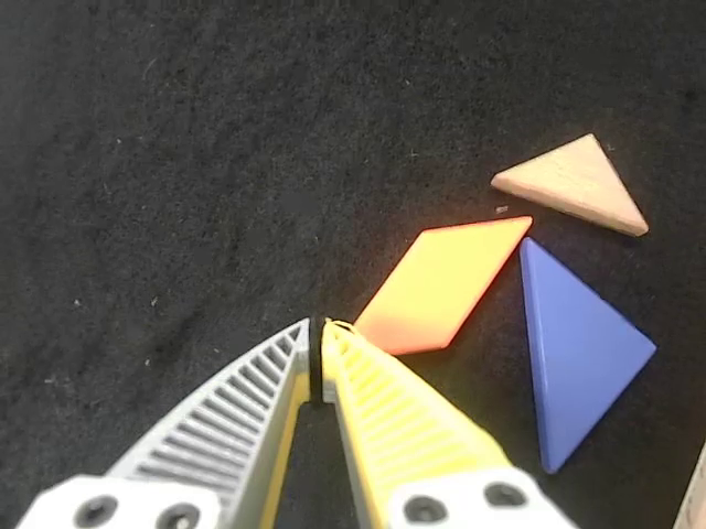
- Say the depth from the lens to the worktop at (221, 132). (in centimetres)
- 17.2 cm
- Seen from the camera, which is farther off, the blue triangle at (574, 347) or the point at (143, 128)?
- The point at (143, 128)
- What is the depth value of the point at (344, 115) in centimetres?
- 17.2 cm
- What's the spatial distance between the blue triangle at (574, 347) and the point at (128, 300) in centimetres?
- 13.6 cm
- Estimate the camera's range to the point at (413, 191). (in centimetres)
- 16.5 cm
